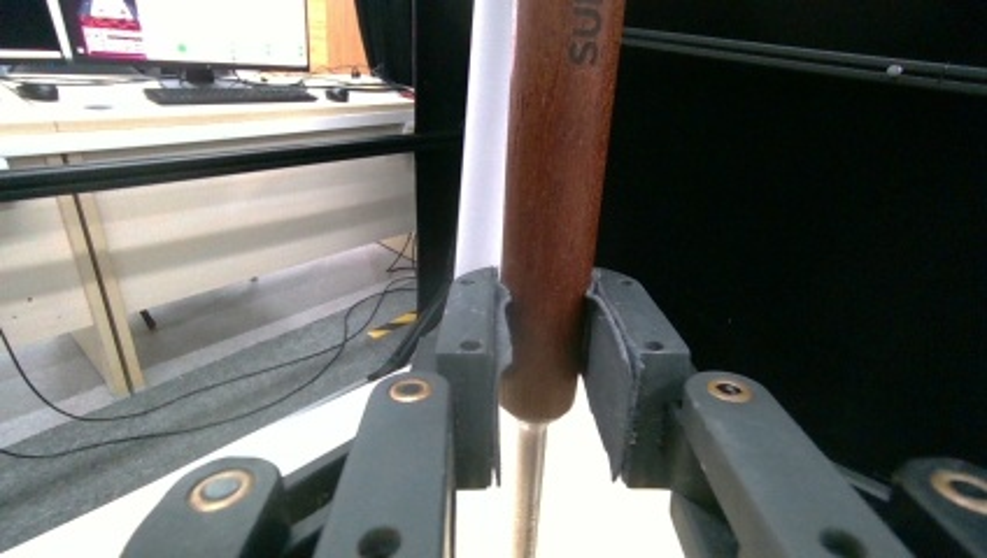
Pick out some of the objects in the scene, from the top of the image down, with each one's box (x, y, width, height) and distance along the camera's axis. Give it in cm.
1. computer monitor: [58, 0, 252, 81], 148.7 cm
2. black computer mouse: [16, 81, 42, 21], 117.0 cm
3. white desk: [0, 84, 414, 311], 117.8 cm
4. black computer keyboard: [144, 86, 173, 19], 144.9 cm

